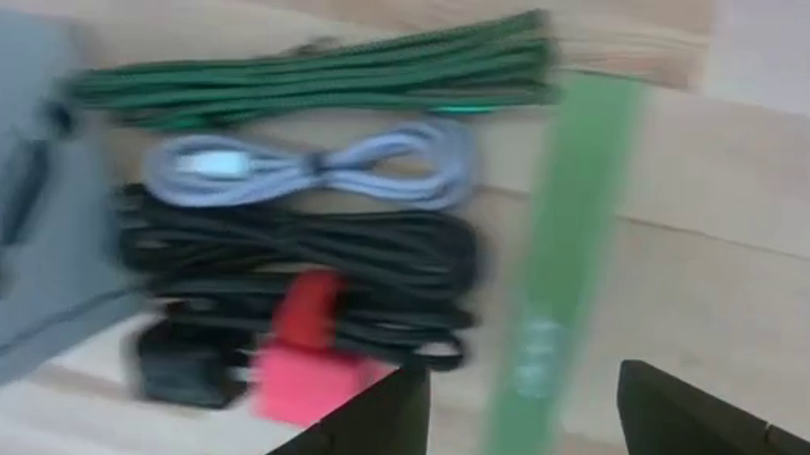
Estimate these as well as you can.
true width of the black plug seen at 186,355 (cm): 3.8
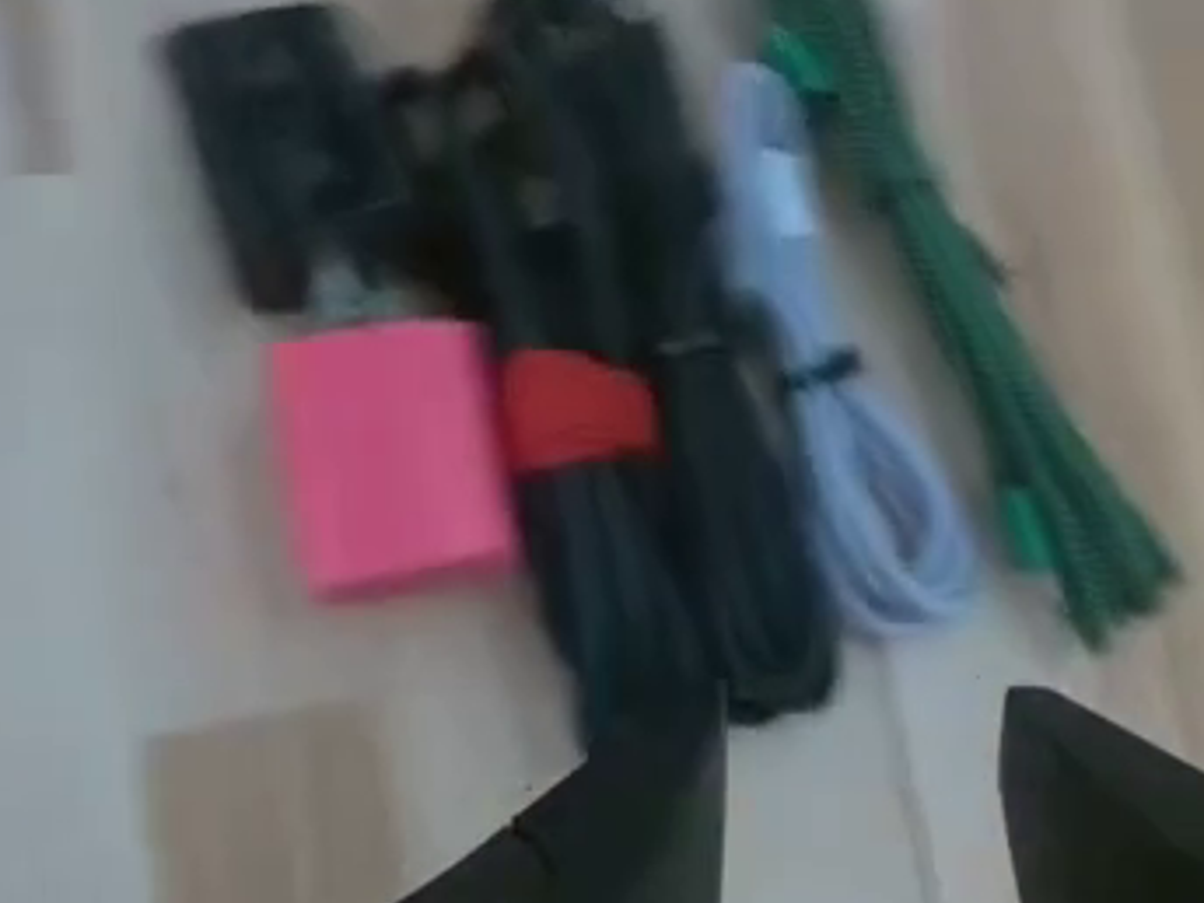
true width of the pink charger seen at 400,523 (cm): 3.2
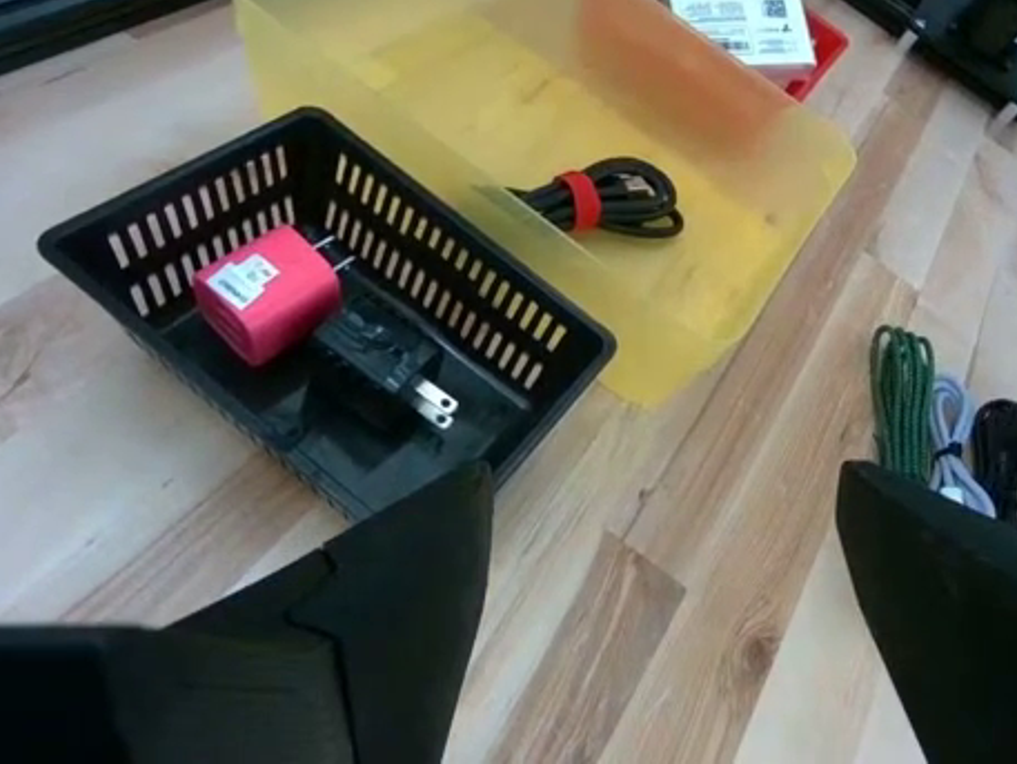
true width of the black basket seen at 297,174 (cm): 15.2
